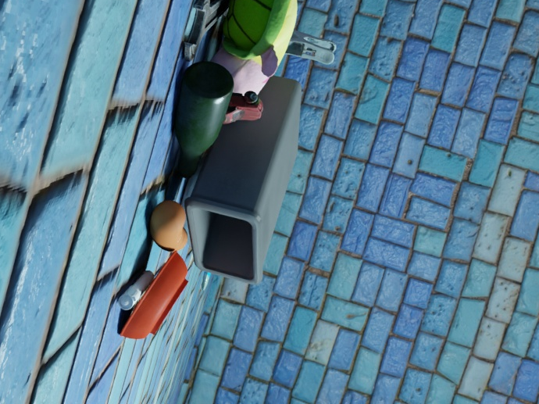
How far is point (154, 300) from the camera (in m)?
0.858
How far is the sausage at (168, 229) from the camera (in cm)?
86.5
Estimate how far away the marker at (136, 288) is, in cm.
84.5
